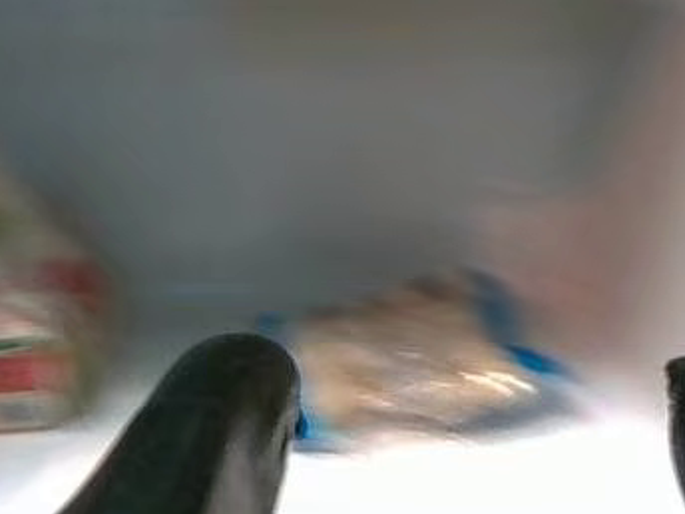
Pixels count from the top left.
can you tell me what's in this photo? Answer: a blurry close-up of a clear package with tan contents and blue ends on a white surface, with dark gripper fingers in front and a red, white and green item off to the left.
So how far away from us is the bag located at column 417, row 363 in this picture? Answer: ~33.3 cm.
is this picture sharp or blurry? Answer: it's pretty blurry, especially toward the background.
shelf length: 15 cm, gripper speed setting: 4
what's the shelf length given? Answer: the shelf length is given as 15 cm.
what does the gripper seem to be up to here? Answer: it looks like it's moving in to grab the item in front of it.
